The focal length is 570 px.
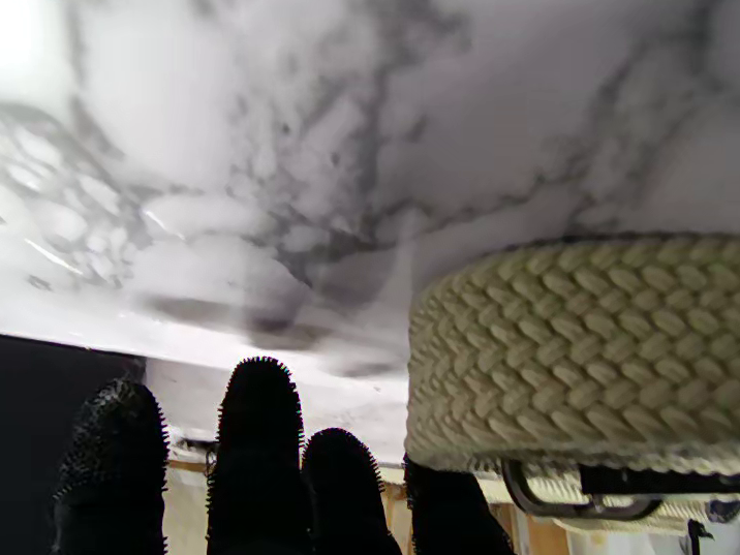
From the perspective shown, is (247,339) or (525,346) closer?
(525,346)

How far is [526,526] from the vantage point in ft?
3.224

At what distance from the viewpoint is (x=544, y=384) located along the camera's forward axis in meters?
0.072

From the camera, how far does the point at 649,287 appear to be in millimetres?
72

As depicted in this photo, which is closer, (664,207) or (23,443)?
(664,207)

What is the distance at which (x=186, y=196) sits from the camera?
90mm

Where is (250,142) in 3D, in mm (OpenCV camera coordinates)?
(-16, -18, 76)

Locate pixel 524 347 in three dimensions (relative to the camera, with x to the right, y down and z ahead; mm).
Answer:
(21, 10, 75)

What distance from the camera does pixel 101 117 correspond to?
74 mm

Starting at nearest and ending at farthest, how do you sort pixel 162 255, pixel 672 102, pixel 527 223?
pixel 672 102 < pixel 527 223 < pixel 162 255

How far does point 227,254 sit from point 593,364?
68 millimetres

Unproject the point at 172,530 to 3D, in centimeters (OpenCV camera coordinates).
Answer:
(-21.2, 27.2, 59.1)

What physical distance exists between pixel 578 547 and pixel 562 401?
1.190 metres

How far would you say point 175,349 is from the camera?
171 mm

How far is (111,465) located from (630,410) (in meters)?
0.084

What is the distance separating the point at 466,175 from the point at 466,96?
0.050ft

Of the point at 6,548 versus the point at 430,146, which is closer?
the point at 430,146

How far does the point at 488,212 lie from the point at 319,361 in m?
0.099

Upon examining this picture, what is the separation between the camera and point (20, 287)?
13.2 centimetres

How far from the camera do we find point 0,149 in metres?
0.082

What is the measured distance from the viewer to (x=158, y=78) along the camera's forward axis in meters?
0.067

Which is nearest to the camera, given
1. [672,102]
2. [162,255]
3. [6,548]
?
[672,102]
